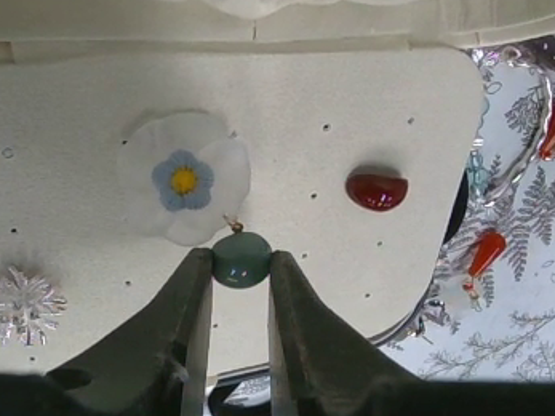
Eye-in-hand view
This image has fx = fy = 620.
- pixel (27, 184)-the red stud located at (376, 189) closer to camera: pixel (27, 184)
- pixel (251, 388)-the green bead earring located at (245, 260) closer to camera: green bead earring located at (245, 260)
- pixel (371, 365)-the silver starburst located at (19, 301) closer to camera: pixel (371, 365)
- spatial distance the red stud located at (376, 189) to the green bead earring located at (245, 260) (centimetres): 5.0
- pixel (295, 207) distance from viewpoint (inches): 6.7
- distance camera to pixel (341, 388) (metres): 0.074
